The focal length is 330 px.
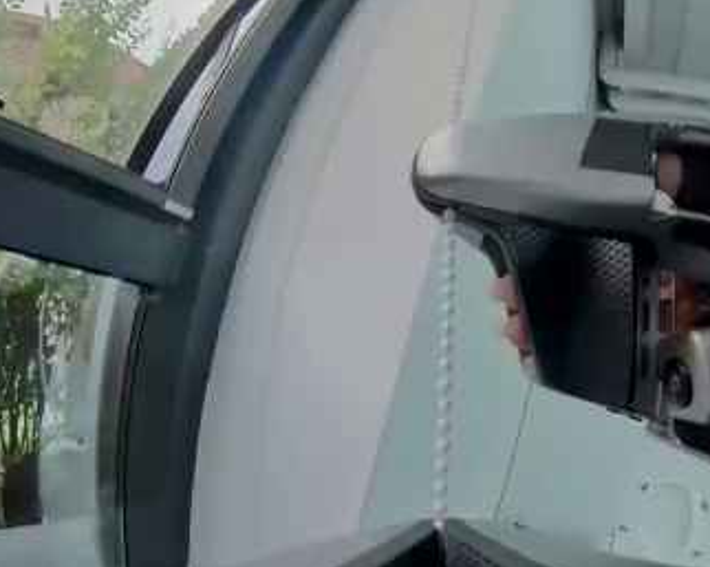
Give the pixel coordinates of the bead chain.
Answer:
[444,351]

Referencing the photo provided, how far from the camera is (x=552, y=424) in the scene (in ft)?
3.676

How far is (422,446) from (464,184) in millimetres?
222

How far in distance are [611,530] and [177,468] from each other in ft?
4.961

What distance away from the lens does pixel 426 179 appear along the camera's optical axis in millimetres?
106

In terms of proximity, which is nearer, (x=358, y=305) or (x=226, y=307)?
(x=358, y=305)

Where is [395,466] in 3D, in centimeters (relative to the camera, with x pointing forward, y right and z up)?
(22.0, 2.6, -13.4)

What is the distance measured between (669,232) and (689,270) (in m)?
0.024

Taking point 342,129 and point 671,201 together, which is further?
point 342,129

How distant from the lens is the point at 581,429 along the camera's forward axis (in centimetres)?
105.3

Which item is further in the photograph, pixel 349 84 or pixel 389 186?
pixel 349 84

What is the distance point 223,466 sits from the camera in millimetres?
313

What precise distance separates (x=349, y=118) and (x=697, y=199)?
0.318m

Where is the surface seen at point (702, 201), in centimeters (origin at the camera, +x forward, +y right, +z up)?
(6.5, 9.5, 3.0)

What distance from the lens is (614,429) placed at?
976 mm

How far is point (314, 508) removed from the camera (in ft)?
0.758

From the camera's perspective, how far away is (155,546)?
324mm

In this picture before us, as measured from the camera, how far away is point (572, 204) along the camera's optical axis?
79mm
